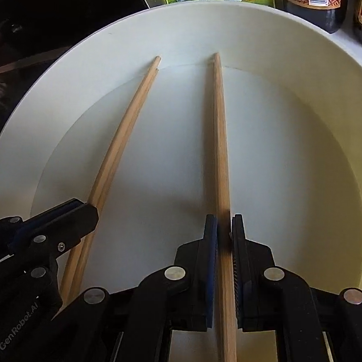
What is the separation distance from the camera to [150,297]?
6.8cm

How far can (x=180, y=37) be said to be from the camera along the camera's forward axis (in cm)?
16.9

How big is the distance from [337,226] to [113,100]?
199 mm

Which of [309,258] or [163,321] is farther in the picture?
[309,258]

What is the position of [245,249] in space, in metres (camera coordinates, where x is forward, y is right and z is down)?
(0.091, 0.024, 0.026)

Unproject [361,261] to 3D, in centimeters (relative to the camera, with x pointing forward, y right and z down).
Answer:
(10.9, 9.6, 4.7)

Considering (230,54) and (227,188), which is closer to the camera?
(227,188)

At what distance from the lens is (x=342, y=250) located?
116 mm

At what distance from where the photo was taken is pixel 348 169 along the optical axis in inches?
4.98

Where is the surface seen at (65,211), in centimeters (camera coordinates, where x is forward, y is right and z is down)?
(14.1, -6.9, 1.9)

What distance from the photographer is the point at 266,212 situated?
5.48 inches

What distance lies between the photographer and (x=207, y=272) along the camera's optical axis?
82 mm

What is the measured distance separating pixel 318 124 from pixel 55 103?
212 mm

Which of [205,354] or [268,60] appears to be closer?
[205,354]

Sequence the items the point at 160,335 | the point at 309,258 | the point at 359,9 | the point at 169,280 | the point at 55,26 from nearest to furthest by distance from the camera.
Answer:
the point at 160,335
the point at 169,280
the point at 309,258
the point at 359,9
the point at 55,26

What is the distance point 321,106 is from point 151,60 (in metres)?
0.139

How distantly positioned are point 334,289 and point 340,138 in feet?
0.292

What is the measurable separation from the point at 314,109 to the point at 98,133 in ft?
0.555

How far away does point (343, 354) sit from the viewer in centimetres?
4.6

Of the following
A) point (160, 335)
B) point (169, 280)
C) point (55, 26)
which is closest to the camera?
point (160, 335)

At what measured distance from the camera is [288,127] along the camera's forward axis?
0.149 meters

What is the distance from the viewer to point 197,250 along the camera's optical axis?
0.307 feet

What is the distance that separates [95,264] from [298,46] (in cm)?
19.2
